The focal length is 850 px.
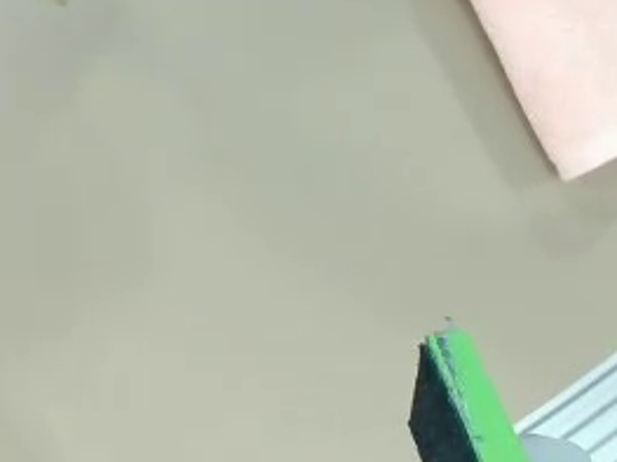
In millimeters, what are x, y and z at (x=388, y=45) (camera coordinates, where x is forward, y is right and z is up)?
(693, 68, 151)

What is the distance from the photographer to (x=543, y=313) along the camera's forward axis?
0.69m

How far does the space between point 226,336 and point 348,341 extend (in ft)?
0.32

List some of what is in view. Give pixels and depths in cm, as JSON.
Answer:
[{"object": "towel", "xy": [573, 1], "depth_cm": 65.2}]

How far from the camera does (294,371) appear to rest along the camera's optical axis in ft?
2.19

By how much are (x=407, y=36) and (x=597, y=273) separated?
25.6 cm

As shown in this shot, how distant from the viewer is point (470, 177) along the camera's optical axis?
2.270 feet

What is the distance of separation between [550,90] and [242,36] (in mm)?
252

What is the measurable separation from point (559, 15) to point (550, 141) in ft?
0.33

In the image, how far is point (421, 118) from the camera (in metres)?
0.69

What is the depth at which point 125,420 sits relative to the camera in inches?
25.66

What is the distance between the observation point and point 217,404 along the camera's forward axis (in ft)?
2.16

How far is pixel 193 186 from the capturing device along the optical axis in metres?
0.67

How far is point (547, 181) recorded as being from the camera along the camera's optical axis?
69.9 cm

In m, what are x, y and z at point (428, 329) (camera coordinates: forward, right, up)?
(0.681, 0.097, -0.080)
